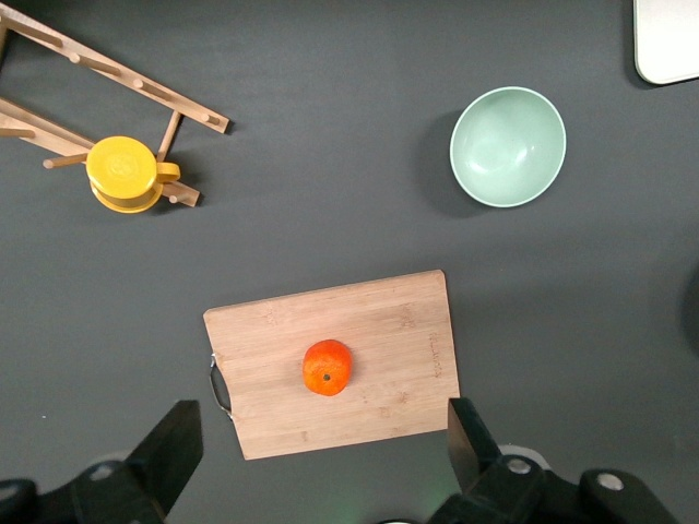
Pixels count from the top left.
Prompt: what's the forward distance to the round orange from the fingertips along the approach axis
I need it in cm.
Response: 36.7

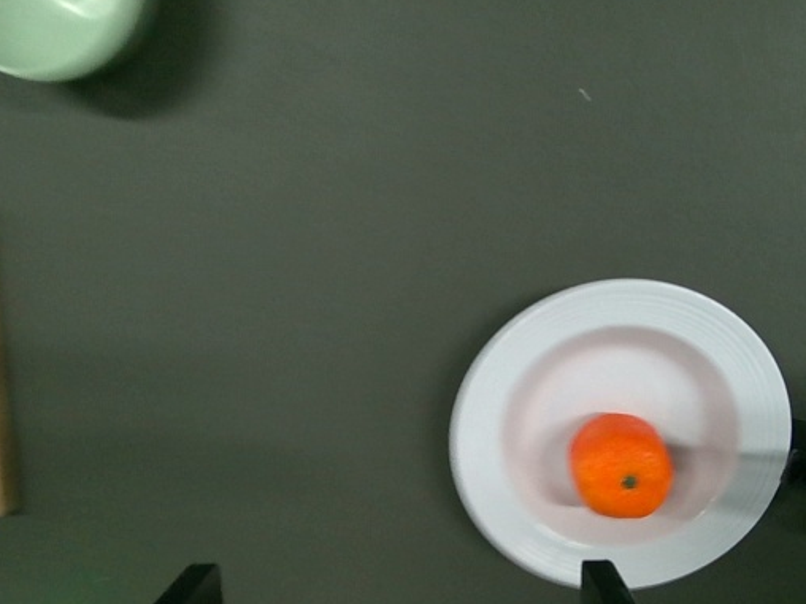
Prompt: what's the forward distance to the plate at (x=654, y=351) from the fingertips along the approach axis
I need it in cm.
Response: 23.9

